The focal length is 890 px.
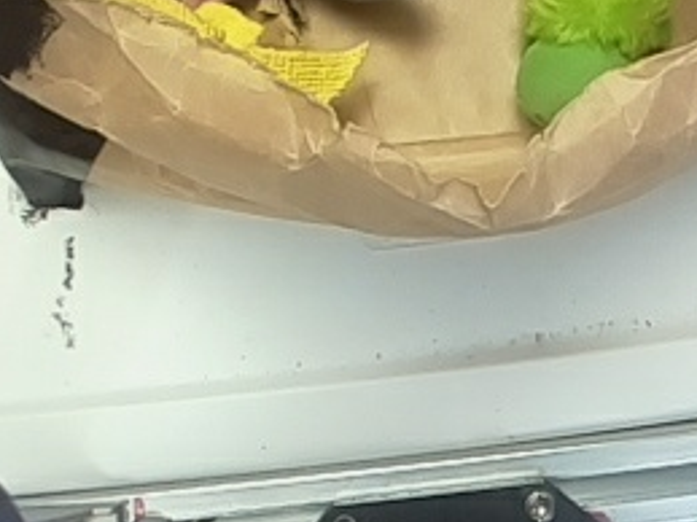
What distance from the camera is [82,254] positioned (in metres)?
0.290

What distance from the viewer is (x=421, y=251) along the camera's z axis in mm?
288

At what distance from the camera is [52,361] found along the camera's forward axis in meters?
0.289

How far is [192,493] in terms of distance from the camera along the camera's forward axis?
0.286m

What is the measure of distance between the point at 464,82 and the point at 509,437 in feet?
0.376

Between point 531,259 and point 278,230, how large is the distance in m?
0.082

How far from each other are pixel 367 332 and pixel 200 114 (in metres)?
0.124

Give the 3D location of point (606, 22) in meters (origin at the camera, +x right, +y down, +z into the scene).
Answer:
(0.074, -0.068, 0.250)

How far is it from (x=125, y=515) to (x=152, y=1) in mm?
163

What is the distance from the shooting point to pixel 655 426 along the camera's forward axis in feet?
0.941

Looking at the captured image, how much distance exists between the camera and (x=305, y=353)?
0.287 meters

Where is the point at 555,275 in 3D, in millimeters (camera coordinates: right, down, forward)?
(67, 5, 287)

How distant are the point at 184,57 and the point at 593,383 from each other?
174 mm

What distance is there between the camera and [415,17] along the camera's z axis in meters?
0.287

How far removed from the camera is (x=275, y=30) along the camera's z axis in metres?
0.275

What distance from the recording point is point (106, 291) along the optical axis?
289mm

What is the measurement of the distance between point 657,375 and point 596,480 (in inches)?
1.53

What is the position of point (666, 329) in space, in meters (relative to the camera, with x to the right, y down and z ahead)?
(0.102, 0.022, 0.286)
